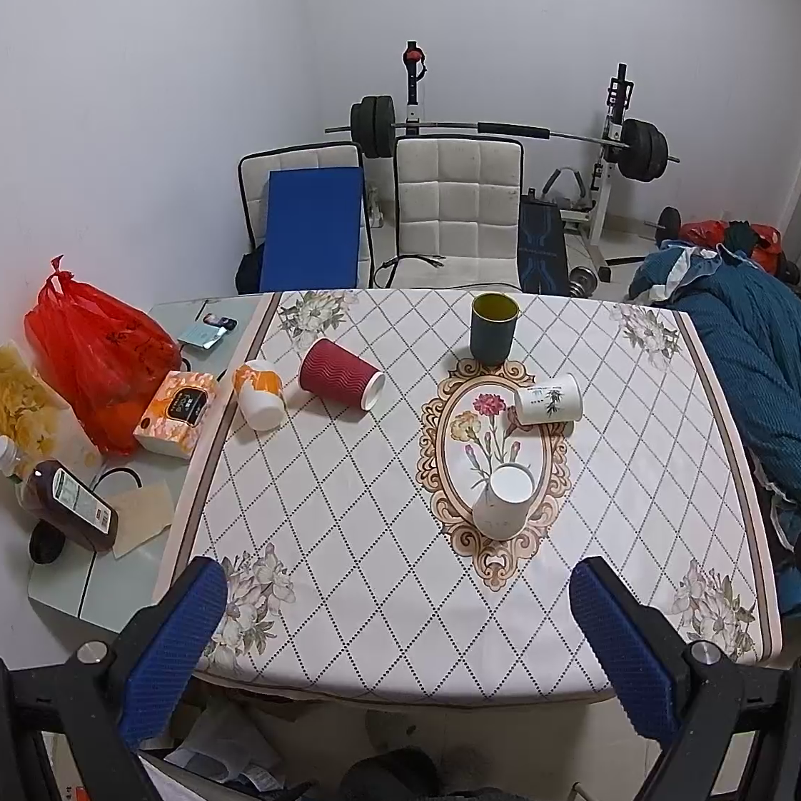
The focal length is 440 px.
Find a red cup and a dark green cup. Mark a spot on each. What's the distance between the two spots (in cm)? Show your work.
Red cup: at (340, 376), depth ≈ 60.6 cm
Dark green cup: at (495, 326), depth ≈ 60.7 cm
Gap in the image plane ≈ 23.3 cm
Depth gap = 60.7 - 60.6 = 0.1 cm
Total distance = √(gap in the image plane² + depth gap²) = √(23.3² + 0.1²) = 23.3 cm
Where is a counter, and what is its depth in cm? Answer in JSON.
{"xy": [335, 520], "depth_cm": 54.9}
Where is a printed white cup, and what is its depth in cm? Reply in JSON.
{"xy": [547, 398], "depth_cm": 57.0}
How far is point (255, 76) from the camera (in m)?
1.045
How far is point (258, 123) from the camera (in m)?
1.165
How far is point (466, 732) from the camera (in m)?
0.882
